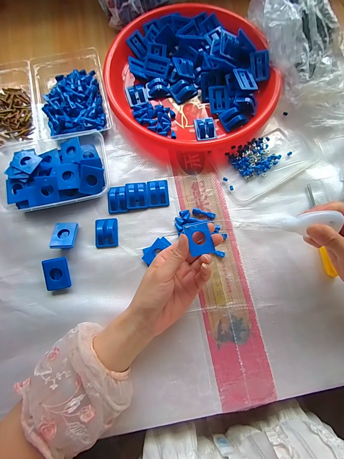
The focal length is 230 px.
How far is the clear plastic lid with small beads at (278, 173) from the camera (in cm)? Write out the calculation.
Edge pixels: (228, 191), (306, 138)
True size ≈ 15.6 cm
Size in the image = √((306 − 228)² + (191 − 138)²) = 94 px
Depth = focal length × true size ÷ size in the image = 230 × 15.6 ÷ 94 = 38.2 cm
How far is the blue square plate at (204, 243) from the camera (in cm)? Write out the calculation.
Edge pixels: (194, 224), (203, 254)
True size ≈ 3.9 cm
Size in the image = √((203 − 194)² + (254 − 224)²) = 31 px
Depth = focal length × true size ÷ size in the image = 230 × 3.9 ÷ 31 = 28.9 cm
